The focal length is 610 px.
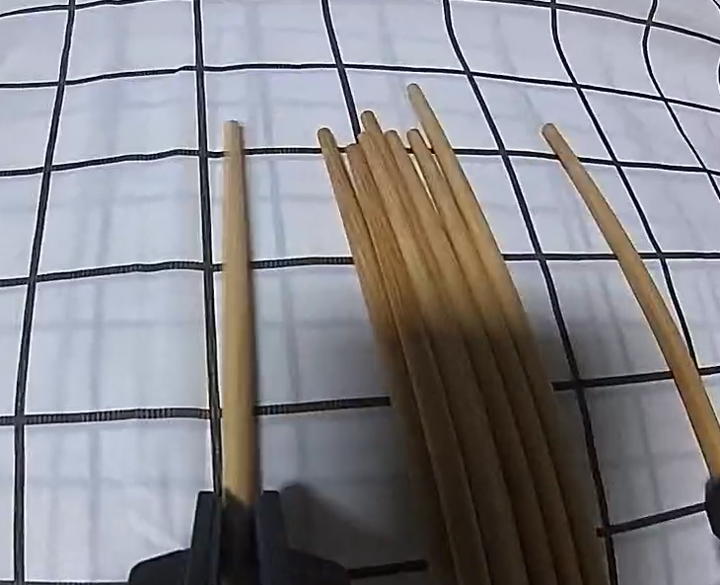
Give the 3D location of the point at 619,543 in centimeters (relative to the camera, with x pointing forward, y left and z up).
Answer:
(13.6, -6.9, -6.1)

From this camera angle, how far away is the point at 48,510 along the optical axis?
114 mm

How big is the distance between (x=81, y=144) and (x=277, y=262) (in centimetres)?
7.3

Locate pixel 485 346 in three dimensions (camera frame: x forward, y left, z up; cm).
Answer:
(15.3, -3.2, -1.3)

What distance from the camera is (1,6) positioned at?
185 mm

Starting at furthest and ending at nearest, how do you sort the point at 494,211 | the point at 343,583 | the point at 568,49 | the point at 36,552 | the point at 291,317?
the point at 568,49, the point at 494,211, the point at 291,317, the point at 36,552, the point at 343,583

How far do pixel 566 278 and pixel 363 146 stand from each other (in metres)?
0.071

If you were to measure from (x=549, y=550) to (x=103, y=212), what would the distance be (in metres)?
0.145

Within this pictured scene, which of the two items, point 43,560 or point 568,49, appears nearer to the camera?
point 43,560

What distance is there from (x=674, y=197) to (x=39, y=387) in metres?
0.213

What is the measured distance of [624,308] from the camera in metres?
0.170

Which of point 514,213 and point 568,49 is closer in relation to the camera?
point 514,213

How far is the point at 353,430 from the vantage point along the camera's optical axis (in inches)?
5.42

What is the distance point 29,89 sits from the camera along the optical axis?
6.85 inches

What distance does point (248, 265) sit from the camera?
0.154 metres

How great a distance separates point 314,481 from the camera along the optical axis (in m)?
0.130

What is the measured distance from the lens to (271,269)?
0.155 metres
